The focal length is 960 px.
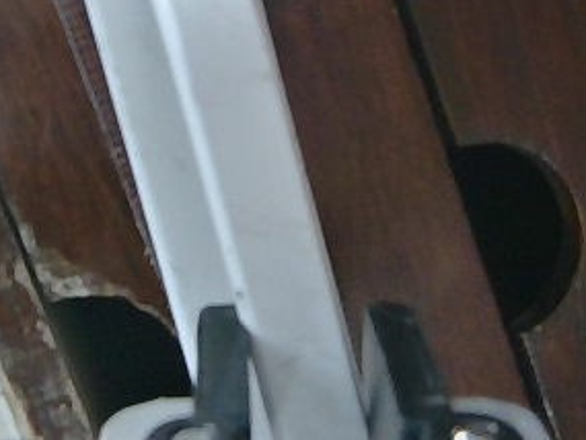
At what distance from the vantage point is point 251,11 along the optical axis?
14.3 centimetres

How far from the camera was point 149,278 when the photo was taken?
0.173 meters

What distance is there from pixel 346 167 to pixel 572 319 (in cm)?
5.5

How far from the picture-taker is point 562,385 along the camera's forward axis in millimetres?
195

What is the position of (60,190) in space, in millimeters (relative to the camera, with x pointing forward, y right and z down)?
(168, -41, -5)

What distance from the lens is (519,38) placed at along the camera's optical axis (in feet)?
0.593

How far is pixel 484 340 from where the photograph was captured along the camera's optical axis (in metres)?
0.190

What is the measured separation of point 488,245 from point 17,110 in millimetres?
91

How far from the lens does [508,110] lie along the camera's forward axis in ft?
0.600

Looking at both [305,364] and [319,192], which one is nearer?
[305,364]

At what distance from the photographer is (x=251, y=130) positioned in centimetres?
14.4

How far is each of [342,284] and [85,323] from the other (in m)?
0.047

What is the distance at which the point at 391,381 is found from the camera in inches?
5.22

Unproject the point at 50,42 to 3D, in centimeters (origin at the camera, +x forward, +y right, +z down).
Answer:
(16.3, -4.2, -3.1)

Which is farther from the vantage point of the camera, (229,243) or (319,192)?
(319,192)

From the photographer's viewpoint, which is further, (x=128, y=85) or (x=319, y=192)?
(x=319, y=192)

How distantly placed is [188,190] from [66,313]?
0.035 meters

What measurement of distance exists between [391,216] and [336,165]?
15mm

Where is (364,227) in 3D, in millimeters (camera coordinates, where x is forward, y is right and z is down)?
(181, 13, 1)

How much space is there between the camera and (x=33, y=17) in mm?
161

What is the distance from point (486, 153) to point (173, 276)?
6.4cm
